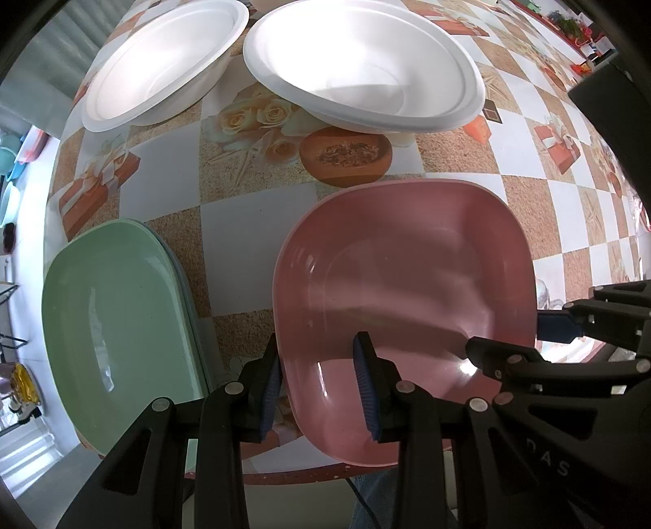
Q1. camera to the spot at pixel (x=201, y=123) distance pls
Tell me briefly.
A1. The range from the camera to the spot at pixel (x=201, y=123) is 12.2 centimeters.

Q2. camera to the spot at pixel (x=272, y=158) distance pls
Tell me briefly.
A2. The range from the camera to the spot at pixel (x=272, y=158) is 12.3 centimeters.

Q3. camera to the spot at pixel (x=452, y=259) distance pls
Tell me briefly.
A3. The range from the camera to the spot at pixel (x=452, y=259) is 12.8 centimeters.

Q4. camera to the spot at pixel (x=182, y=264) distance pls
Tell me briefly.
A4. The range from the camera to the spot at pixel (x=182, y=264) is 12.1 centimeters.

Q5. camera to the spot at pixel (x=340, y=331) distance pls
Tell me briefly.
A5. The range from the camera to the spot at pixel (x=340, y=331) is 12.9 centimeters.

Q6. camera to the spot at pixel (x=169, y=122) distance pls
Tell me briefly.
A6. The range from the camera to the spot at pixel (x=169, y=122) is 12.1 centimeters.

